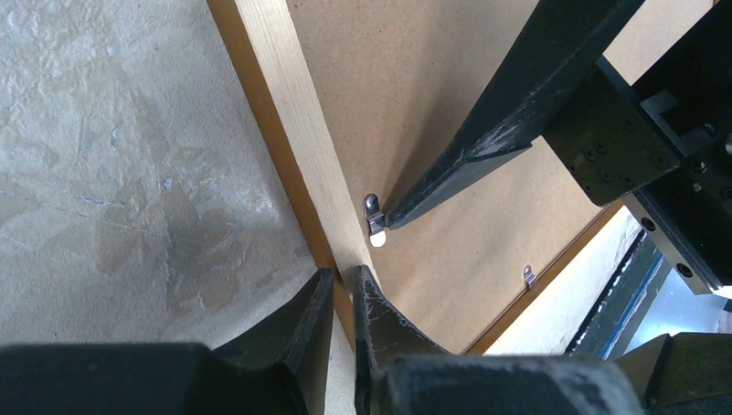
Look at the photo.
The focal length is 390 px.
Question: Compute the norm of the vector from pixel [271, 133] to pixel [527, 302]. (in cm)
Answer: Roughly 20.2 cm in a straight line.

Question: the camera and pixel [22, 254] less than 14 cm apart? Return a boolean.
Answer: true

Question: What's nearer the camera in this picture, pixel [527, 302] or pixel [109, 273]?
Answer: Pixel [109, 273] is the nearer one.

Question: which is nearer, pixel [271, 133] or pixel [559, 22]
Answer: Pixel [559, 22].

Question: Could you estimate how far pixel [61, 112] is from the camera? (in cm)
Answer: Pixel [61, 112] sits about 10.1 cm away.

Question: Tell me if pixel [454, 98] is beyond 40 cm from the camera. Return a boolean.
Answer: false

